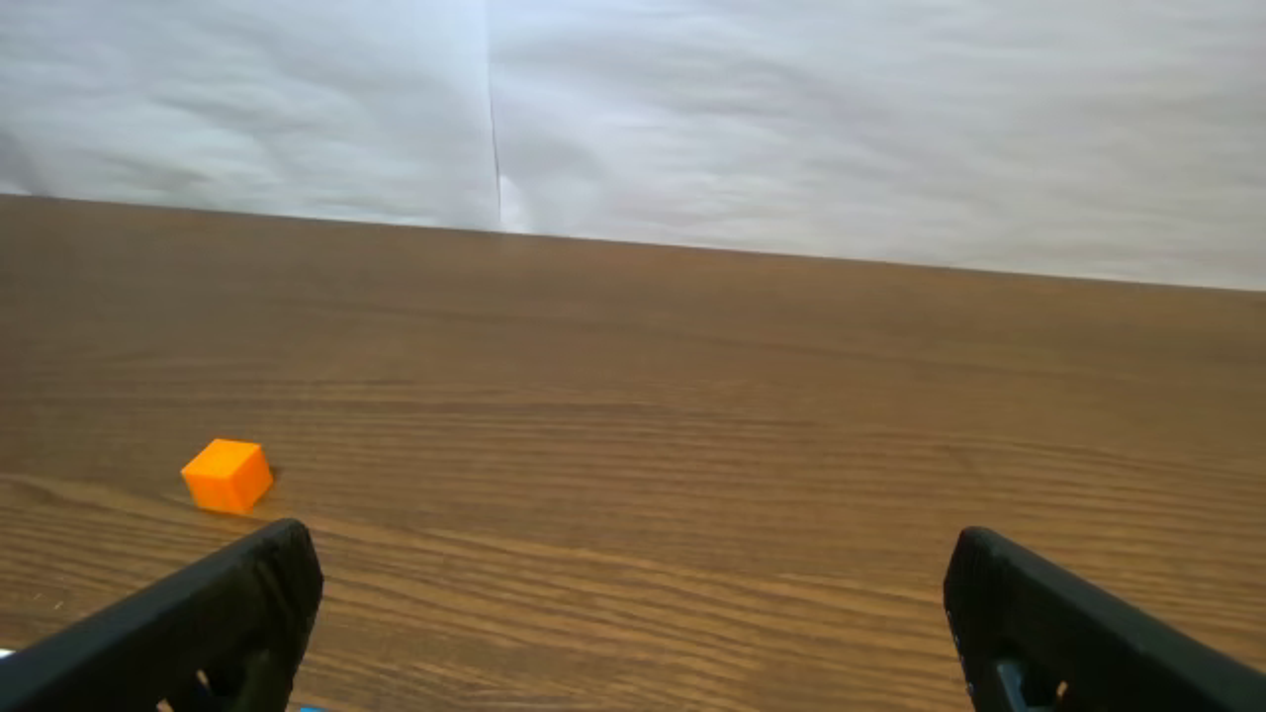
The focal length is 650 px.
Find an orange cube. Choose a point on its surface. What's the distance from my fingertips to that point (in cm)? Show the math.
Where the fingertips would meet: at (632, 561), depth ≈ 9.9 cm
Orange cube: at (226, 473), depth ≈ 32.2 cm
Ahead = object depth - fingertip depth = 32.2 - 9.9 = 22.3 cm
Right of the fingertips ≈ -20.2 cm
Down from the fingertips ≈ 2.5 cm
Distance = sqrt(ahead^2 + right^2 + down^2) = sqrt(22.3^2 + (-20.2)^2 + 2.5^2) = 30.2 cm
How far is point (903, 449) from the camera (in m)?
0.384
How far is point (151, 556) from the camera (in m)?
0.307
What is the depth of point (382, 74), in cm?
59.0
